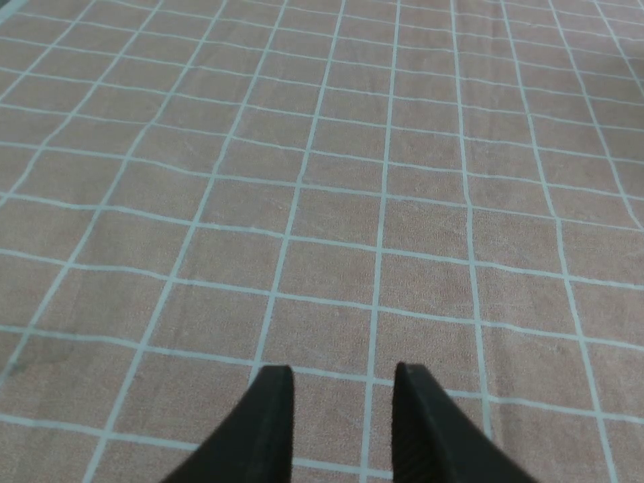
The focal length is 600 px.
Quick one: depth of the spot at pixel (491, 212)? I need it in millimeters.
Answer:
Approximately 337 mm.
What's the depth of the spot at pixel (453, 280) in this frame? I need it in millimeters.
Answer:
Looks like 295 mm.
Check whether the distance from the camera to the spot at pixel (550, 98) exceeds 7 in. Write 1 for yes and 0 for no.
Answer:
1
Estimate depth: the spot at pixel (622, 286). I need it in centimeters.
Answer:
It's 31 cm away.
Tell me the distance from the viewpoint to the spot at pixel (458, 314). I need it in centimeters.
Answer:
Its depth is about 28 cm.
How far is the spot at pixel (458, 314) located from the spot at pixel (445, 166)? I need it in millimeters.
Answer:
My estimate is 116 mm.
